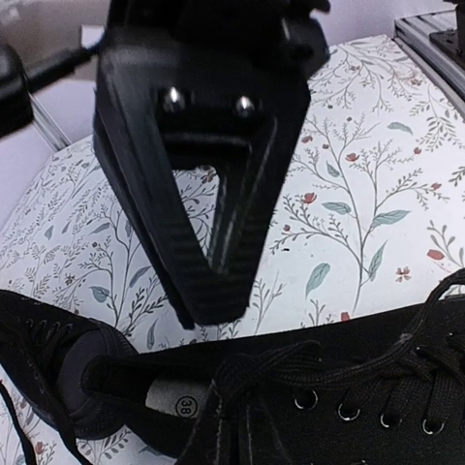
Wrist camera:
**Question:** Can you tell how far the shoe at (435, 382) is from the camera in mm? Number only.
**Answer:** 96

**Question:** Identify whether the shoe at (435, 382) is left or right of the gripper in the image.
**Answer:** right

